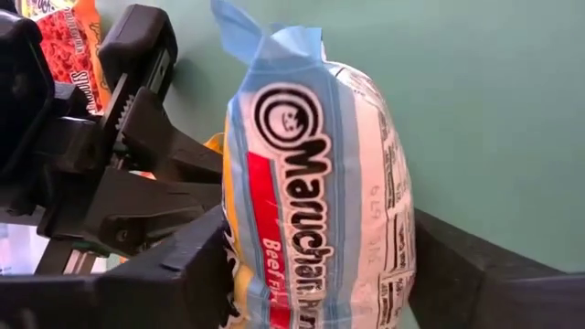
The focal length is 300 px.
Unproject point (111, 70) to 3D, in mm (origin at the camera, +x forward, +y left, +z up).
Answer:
(151, 93, 49)

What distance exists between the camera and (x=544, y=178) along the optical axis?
0.304 ft

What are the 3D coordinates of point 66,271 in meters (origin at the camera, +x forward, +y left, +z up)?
(0.132, 0.102, -0.048)

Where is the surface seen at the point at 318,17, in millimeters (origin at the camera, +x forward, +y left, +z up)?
(135, -12, 68)

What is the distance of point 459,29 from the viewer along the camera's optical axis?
0.334 ft

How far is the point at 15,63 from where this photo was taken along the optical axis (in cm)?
10.1

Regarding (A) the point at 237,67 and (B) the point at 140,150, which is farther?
(A) the point at 237,67

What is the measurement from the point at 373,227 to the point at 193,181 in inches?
4.40

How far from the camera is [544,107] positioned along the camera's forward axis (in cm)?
9.1

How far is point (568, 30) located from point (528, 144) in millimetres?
34

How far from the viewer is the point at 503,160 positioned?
99 mm

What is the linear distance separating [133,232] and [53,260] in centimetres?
3.4

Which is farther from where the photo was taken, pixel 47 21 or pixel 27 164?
pixel 47 21

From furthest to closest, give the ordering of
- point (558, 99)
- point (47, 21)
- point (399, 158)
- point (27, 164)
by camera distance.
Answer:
point (47, 21), point (27, 164), point (558, 99), point (399, 158)

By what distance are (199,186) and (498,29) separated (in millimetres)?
136

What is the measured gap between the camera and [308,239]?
2.58 inches

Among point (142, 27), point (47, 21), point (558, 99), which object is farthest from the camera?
point (47, 21)

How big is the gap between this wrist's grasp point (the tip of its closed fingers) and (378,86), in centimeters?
5.9

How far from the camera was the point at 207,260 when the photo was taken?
0.074 m

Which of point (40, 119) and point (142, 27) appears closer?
point (40, 119)

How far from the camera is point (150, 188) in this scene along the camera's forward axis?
0.440 feet

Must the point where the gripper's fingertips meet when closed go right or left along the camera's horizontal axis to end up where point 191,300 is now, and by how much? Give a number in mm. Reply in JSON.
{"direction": "left", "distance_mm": 33}

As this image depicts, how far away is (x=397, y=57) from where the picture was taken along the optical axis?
0.380 feet

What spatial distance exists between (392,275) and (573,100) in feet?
0.249

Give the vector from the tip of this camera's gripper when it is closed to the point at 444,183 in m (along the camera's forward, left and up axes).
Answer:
(0.002, -0.047, 0.012)

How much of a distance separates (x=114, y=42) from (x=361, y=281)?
15.5 centimetres

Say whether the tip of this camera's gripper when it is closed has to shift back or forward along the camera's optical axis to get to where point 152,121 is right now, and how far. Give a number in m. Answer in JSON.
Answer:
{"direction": "forward", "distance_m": 0.038}
